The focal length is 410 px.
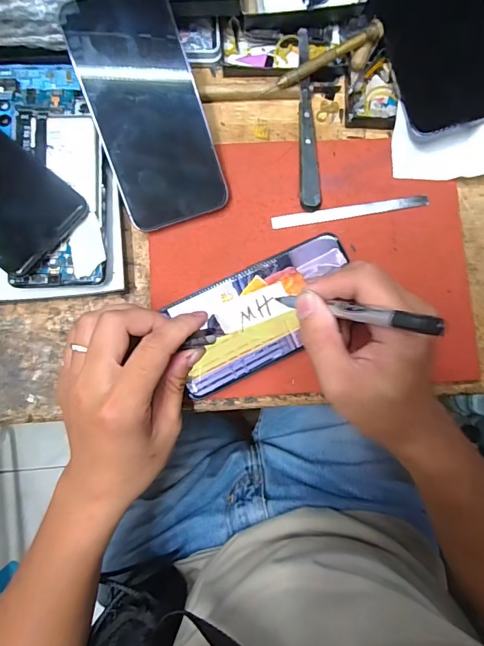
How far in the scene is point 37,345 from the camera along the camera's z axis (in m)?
0.309

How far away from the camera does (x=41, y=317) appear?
1.028 feet

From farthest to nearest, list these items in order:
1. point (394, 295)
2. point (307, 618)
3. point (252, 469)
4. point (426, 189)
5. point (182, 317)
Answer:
point (252, 469) > point (426, 189) > point (307, 618) > point (182, 317) > point (394, 295)

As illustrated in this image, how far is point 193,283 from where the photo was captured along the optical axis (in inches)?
12.61

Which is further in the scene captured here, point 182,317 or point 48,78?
point 48,78

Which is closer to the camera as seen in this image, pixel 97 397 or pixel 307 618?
pixel 97 397

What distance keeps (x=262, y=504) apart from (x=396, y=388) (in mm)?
240

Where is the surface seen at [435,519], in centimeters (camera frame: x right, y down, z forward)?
(15.0, 15.3, 31.4)

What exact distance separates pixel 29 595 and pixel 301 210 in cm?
34.1

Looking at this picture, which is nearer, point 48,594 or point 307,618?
point 48,594

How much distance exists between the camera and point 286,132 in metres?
0.341

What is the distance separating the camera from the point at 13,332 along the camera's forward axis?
0.310 meters

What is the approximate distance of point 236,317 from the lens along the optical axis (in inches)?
12.10

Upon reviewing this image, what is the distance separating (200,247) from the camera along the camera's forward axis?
0.322 m

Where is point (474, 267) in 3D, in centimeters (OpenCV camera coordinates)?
(19.2, -4.6, 33.8)

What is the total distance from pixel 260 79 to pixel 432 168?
6.31 inches

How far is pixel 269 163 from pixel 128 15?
0.452ft

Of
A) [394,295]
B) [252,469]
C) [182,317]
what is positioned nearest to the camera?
[394,295]

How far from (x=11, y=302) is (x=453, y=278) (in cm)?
34.7

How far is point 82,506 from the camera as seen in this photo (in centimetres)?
27.1

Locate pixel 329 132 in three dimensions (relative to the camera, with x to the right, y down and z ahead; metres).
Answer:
(0.074, -0.159, 0.344)

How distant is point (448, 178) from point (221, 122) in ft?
0.626

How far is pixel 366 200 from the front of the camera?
0.336 m
